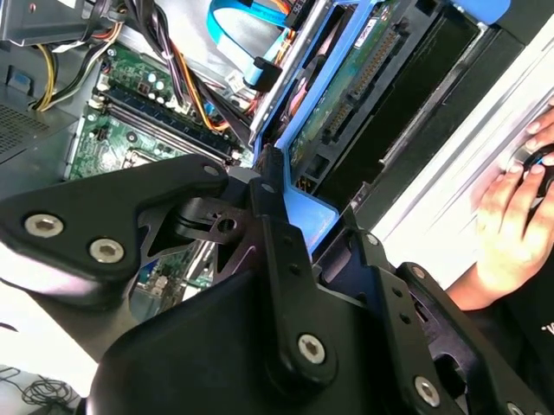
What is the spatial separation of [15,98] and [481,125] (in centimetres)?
49.3

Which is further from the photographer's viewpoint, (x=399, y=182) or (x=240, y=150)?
(x=240, y=150)

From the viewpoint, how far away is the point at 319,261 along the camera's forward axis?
0.433 ft

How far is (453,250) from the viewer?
463mm

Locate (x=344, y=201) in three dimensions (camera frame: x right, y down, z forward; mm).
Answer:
(29, -2, 144)

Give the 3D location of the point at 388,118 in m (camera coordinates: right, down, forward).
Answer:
(0.043, -0.033, 0.132)

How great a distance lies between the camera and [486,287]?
48.2 centimetres

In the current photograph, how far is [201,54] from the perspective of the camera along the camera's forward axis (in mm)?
342

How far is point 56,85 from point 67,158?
82mm

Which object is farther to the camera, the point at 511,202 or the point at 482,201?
the point at 482,201

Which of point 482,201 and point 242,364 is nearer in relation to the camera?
point 242,364

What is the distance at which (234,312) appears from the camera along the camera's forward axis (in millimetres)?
71

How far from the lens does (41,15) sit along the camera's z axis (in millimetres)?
213

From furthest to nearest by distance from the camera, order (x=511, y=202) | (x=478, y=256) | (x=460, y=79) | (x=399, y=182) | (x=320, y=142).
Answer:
(x=478, y=256) > (x=511, y=202) > (x=399, y=182) > (x=460, y=79) > (x=320, y=142)

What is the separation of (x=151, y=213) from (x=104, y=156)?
1.113ft

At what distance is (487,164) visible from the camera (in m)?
0.401

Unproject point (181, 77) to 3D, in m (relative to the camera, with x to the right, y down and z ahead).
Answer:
(-0.079, -0.108, 0.287)

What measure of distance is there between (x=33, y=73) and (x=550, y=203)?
21.75 inches

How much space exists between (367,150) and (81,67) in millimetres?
318

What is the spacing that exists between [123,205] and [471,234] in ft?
1.565

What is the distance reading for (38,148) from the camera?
30.9cm

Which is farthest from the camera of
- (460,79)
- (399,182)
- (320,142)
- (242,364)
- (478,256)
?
(478,256)

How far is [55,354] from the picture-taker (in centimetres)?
6.4
